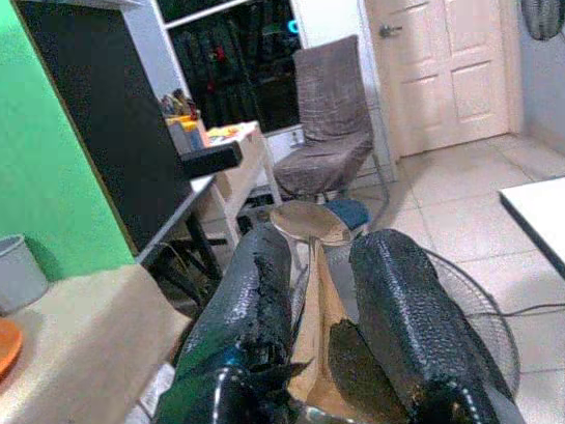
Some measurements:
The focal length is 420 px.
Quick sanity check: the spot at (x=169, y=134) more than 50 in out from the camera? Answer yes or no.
no
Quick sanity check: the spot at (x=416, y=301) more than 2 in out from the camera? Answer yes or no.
yes
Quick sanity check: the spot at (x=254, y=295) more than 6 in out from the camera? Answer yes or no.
no
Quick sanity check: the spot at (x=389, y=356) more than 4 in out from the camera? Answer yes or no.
no
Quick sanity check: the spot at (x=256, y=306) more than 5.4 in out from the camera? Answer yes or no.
no
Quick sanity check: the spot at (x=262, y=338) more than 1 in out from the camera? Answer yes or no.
yes
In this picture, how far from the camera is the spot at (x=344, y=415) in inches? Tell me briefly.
The spot at (x=344, y=415) is at a depth of 2.4 in.
